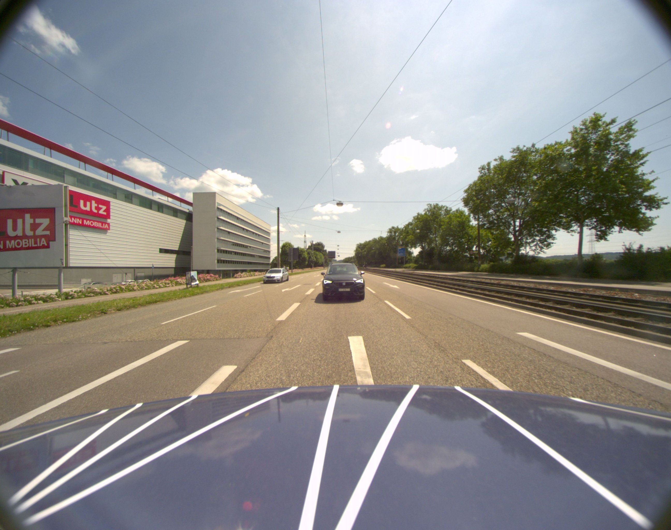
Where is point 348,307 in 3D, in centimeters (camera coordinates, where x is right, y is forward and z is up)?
(43, 897, -151)

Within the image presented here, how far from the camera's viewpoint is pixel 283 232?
133 ft

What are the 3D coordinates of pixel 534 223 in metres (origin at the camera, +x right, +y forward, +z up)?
(25.39, 30.28, 5.59)

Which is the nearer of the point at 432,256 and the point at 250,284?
the point at 250,284

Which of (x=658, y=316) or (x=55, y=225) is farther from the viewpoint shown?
(x=55, y=225)

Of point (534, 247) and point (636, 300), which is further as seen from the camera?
point (534, 247)

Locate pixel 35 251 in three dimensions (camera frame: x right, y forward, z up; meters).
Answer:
(-15.43, 12.07, 0.83)

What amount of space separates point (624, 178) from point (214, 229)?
85.0 m

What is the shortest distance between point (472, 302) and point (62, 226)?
783 inches

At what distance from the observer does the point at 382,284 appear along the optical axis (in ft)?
58.1

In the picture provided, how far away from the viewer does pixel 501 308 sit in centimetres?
801

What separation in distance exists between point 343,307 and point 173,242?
89.9 m

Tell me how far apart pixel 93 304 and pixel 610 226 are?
135 ft

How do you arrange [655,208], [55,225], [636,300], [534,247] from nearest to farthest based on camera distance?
1. [636,300]
2. [55,225]
3. [655,208]
4. [534,247]

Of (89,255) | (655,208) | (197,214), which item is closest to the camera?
(655,208)

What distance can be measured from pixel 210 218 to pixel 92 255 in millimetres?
29462

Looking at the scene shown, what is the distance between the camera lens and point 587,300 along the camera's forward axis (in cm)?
943

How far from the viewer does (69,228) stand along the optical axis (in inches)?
486

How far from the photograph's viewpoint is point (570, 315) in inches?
281

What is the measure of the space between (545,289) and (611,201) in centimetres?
1647

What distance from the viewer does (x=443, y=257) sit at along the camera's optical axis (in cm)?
5641

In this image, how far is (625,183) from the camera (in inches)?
831

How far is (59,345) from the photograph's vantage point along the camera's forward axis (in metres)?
5.49
